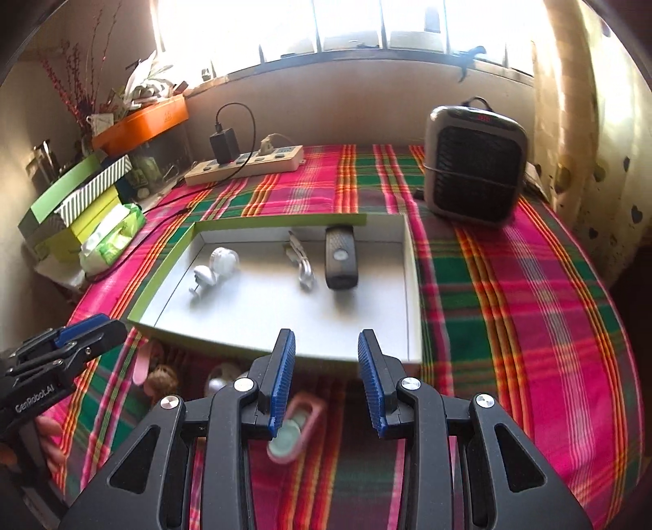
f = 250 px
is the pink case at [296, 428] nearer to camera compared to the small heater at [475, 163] Yep
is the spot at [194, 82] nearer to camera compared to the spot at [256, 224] Nope
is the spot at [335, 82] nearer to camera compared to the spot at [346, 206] Nope
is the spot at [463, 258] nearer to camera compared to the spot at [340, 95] Yep
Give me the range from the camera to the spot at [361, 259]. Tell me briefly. About 23.8 cm.
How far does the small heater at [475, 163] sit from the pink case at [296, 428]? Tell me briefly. The distance is about 27.4 cm.
